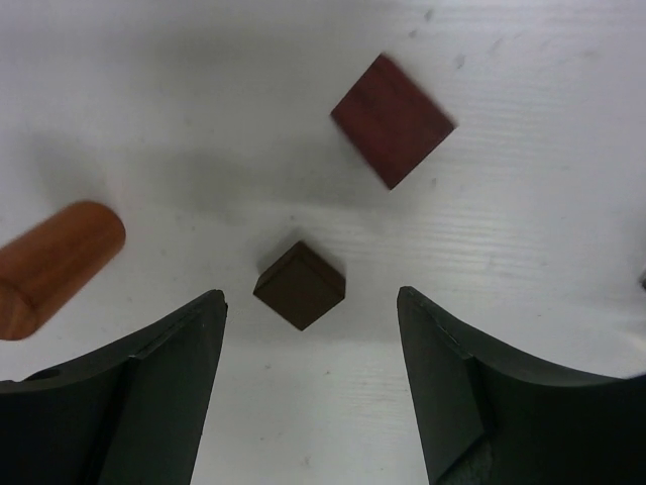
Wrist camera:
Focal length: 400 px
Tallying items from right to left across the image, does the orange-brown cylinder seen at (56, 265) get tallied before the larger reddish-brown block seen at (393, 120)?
no

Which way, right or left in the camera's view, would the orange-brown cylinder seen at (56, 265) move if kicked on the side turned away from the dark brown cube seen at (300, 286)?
right

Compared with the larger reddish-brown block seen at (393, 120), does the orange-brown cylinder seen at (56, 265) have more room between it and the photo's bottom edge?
no

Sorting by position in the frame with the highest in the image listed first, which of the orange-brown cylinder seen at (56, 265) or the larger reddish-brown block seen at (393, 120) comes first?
the larger reddish-brown block

